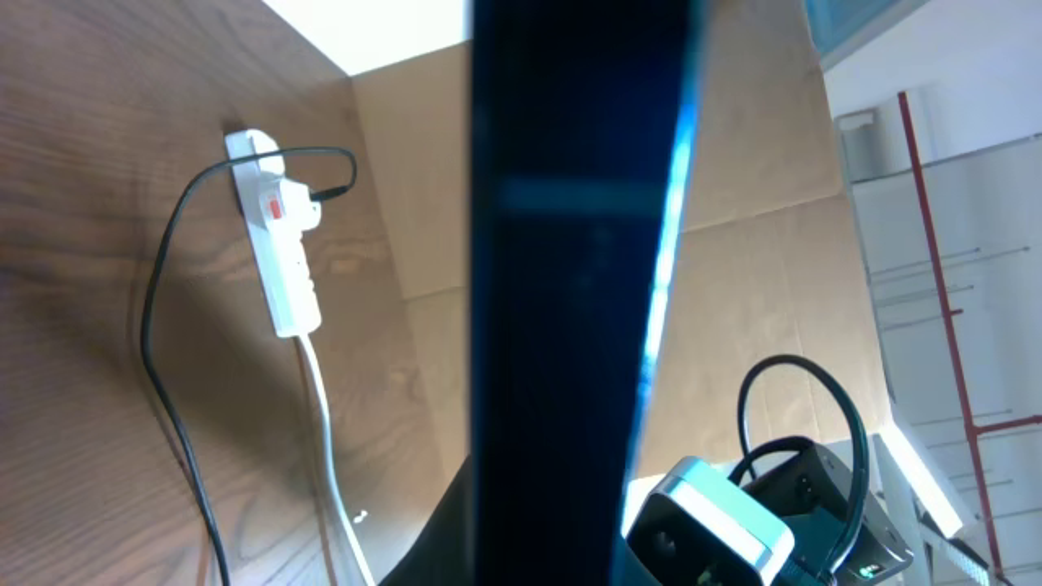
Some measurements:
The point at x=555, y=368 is 28.5 cm above the work surface.
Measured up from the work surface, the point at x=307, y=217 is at 5.4 cm.
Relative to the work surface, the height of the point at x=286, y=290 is 1.9 cm.
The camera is 28.7 cm above the work surface.
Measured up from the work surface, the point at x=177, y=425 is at 0.0 cm.
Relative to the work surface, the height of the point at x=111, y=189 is 0.0 cm.
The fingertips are 27.2 cm off the work surface.
